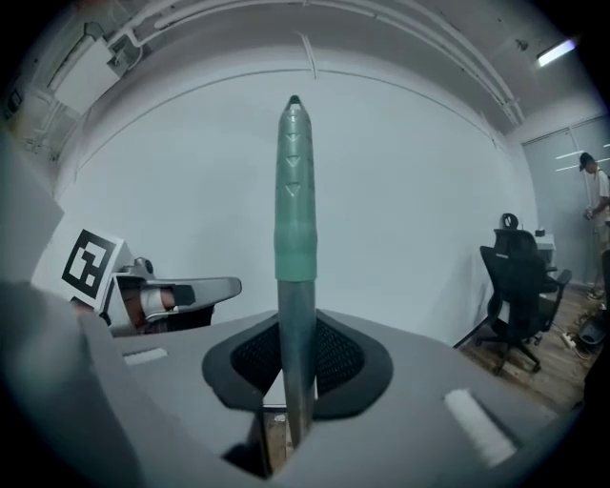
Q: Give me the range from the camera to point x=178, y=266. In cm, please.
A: 52.4 cm.
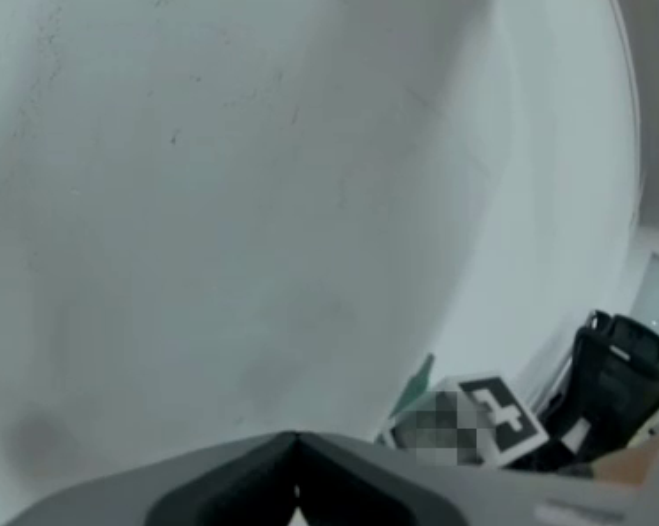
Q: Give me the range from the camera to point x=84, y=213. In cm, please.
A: 13.3 cm.
